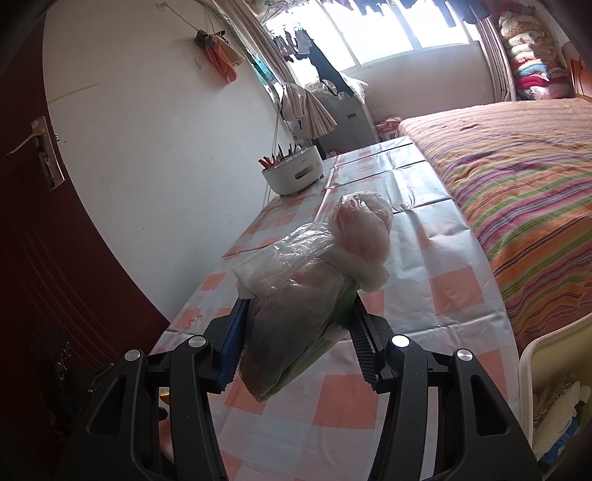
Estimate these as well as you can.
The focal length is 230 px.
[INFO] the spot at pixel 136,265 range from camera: 556 millimeters.
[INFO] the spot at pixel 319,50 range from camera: 1354 millimeters.
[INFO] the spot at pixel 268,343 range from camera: 90 millimeters.
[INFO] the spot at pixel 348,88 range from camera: 1541 millimeters.
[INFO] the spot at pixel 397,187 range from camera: 474 millimeters.
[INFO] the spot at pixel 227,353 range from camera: 74 millimeters.
